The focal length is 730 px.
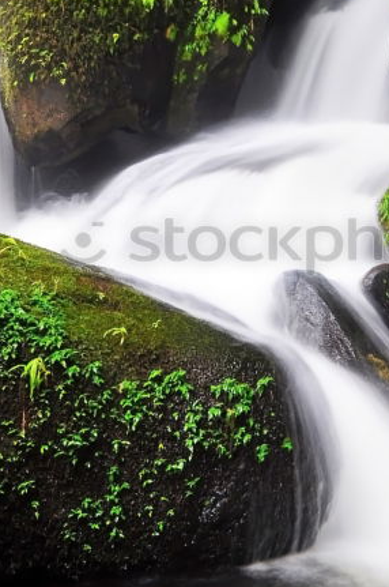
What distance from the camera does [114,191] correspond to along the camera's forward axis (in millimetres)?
7107

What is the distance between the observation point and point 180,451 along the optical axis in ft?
10.9

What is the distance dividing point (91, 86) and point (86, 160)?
3.04 feet

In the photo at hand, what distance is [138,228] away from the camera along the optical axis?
21.0 ft

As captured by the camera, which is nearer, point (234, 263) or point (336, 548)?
point (336, 548)

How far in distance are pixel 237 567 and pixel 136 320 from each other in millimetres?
1232

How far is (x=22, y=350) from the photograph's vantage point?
10.7 feet

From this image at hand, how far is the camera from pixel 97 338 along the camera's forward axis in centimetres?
344

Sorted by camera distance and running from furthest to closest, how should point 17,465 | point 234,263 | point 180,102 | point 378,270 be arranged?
point 180,102 > point 234,263 > point 378,270 > point 17,465

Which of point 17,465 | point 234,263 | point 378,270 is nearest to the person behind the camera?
point 17,465

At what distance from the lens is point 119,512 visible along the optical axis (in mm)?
3267

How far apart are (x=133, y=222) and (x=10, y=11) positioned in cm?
240

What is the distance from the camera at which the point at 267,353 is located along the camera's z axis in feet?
12.6

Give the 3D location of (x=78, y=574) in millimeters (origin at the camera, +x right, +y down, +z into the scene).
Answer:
(-477, 1183, 3264)

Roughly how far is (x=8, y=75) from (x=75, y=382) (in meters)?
4.70

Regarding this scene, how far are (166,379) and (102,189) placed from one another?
14.1 ft

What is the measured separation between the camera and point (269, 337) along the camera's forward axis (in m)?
4.24

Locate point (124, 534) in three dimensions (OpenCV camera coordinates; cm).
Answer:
(-29, 103, 327)

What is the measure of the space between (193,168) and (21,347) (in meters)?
3.91

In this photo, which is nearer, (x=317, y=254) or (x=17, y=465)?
(x=17, y=465)

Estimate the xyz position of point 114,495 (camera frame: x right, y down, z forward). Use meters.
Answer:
(-0.33, 0.86, 3.27)

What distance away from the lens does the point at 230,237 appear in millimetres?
5898

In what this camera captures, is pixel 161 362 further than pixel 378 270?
No
